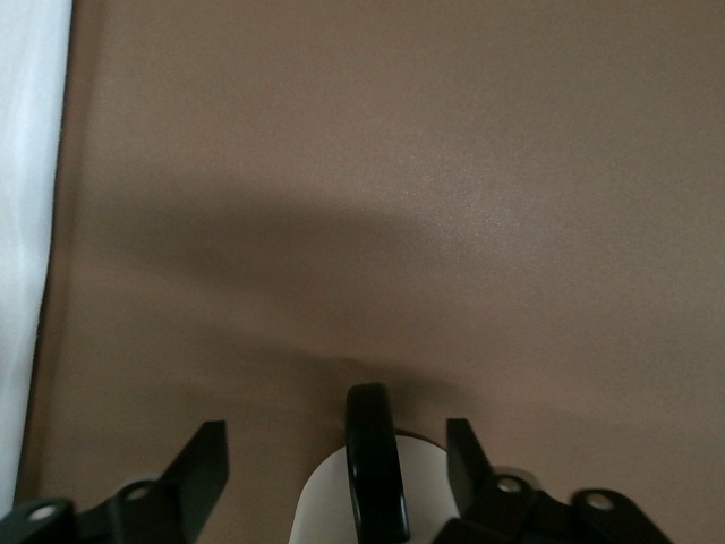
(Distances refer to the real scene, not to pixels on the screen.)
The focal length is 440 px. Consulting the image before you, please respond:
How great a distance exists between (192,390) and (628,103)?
22.9 cm

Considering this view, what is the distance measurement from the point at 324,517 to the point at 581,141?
19.3cm

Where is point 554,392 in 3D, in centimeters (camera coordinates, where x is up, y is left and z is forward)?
(-5.5, -8.7, 20.0)

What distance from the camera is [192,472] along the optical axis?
122mm

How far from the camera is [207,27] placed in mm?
180

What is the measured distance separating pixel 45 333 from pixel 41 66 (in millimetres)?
114

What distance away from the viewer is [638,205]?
190 millimetres

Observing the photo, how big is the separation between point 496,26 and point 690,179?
10.7cm

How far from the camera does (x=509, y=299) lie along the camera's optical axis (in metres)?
0.195

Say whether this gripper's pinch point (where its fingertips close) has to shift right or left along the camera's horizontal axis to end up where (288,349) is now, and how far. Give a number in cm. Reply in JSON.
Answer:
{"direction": "left", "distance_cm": 2.4}

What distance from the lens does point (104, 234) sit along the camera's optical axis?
190 millimetres

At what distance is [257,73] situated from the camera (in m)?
0.182

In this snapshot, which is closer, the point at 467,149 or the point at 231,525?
the point at 467,149

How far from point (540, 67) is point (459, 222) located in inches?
2.86

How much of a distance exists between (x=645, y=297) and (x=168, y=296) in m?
0.213

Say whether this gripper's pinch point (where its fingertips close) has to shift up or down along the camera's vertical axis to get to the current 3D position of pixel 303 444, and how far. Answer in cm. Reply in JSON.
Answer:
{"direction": "down", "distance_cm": 2.0}

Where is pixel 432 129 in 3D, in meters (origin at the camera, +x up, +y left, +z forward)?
(0.061, -0.028, 0.185)

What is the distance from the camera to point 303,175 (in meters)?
0.187

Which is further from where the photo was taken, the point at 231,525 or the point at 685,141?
the point at 231,525

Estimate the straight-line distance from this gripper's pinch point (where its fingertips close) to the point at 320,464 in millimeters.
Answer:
51

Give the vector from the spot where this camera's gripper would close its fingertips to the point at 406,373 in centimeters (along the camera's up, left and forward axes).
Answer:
(1.5, -2.9, 3.5)

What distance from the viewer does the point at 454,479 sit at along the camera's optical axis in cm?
13.6

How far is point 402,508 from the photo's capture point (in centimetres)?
14.2

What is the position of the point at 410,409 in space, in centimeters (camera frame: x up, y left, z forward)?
(-6.2, -2.1, 20.1)
